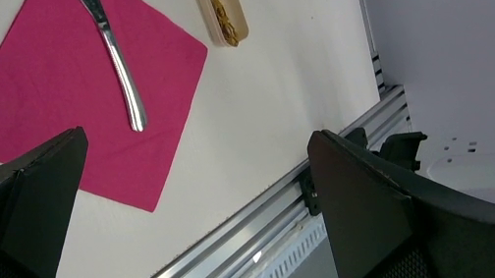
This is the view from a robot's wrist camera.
From the fingertips, the distance to the napkin at column 50, row 83 comes to two hundred thirty-three millimetres.
